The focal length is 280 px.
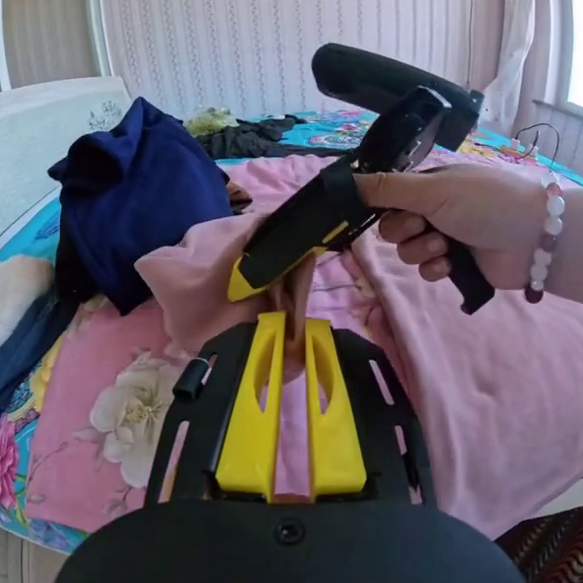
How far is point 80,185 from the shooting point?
0.952ft

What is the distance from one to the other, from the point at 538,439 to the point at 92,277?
1.670 ft

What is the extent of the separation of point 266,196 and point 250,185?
8.2cm

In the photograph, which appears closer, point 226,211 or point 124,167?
point 124,167

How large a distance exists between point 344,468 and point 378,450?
0.035 ft

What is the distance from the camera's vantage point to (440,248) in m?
0.132

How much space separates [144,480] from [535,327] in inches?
17.30

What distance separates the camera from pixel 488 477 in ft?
0.530

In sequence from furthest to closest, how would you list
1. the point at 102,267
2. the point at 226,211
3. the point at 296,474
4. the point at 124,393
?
1. the point at 226,211
2. the point at 102,267
3. the point at 124,393
4. the point at 296,474

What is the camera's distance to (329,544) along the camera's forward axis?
0.039 metres

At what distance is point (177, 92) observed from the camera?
1.531 m

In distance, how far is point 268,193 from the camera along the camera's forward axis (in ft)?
1.785

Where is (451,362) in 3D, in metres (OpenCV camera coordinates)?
(0.155, 0.067, 0.236)

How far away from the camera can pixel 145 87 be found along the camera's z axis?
1.463m

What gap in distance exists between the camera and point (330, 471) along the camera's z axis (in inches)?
2.33

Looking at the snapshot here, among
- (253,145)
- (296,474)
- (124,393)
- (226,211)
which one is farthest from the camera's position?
(253,145)

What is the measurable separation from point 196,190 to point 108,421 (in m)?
0.306

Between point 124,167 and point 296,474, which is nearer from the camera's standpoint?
point 296,474

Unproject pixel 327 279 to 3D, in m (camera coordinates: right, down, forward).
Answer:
(0.042, -0.014, 0.331)

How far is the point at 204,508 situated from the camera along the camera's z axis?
0.149 ft

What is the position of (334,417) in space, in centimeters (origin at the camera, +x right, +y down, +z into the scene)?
(1.2, 3.6, 7.4)

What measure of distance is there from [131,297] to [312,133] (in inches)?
42.22

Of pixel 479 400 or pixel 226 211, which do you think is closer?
pixel 479 400
